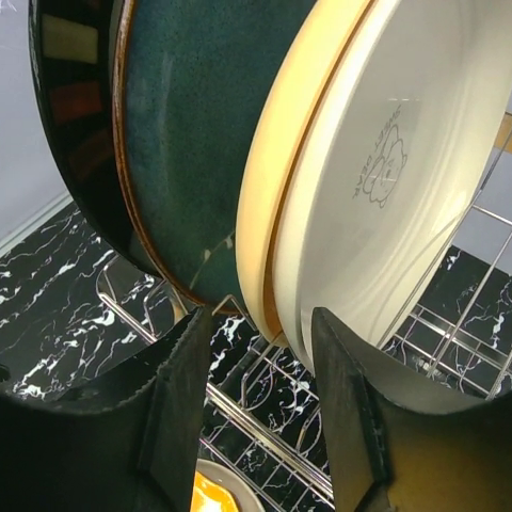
### Could the gripper sweep through the whole left half of the photo and hit the part of the dark plate @ (73, 32)?
yes

### To fix the centring error on the dark plate @ (73, 32), should the camera be rotated right or left?
left

